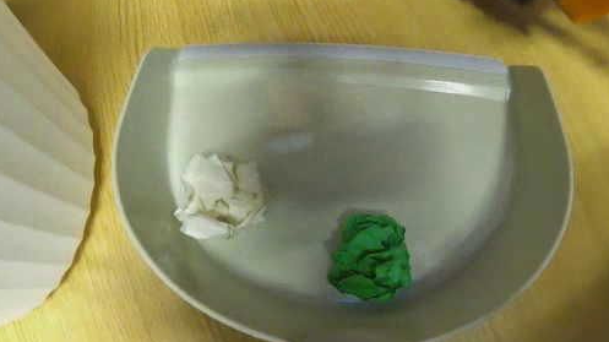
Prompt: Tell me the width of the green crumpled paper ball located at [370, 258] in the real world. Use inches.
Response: 1.2 in

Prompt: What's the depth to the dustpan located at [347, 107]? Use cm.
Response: 16.8 cm

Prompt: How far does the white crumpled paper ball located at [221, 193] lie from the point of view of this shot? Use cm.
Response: 15.3 cm

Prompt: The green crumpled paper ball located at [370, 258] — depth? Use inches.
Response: 5.9 in

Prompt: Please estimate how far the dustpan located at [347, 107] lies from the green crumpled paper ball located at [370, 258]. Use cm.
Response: 7.4 cm

